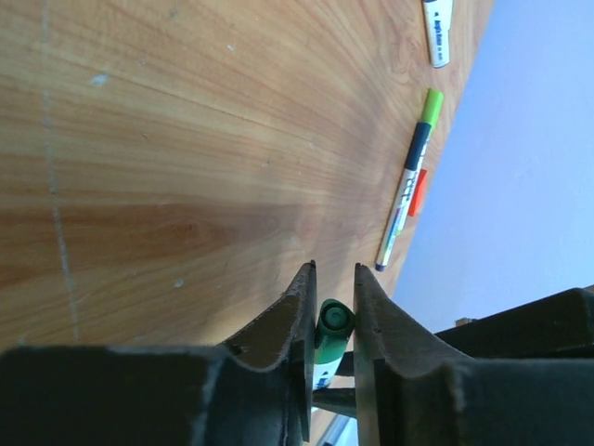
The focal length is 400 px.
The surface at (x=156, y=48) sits 0.079m from the camera.
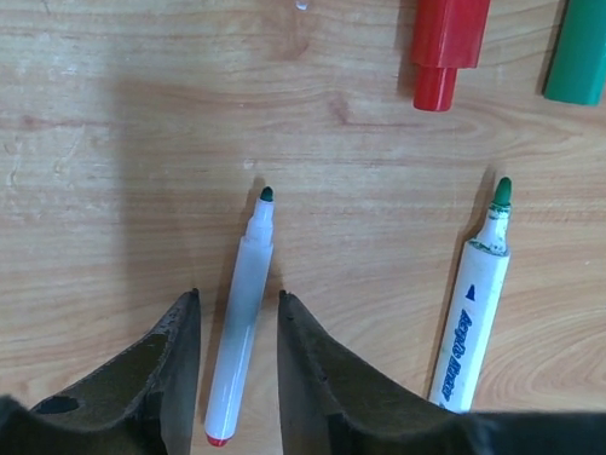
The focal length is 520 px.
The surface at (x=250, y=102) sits 0.130m from the camera.
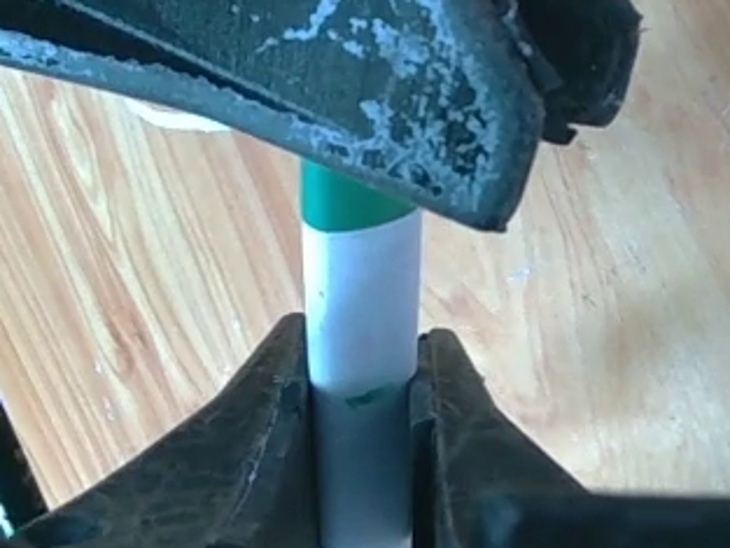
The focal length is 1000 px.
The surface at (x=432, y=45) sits 0.076m from the camera.
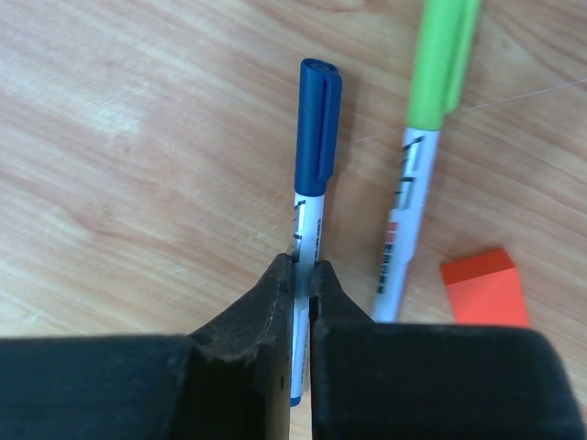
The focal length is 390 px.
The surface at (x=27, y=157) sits 0.149m from the camera.
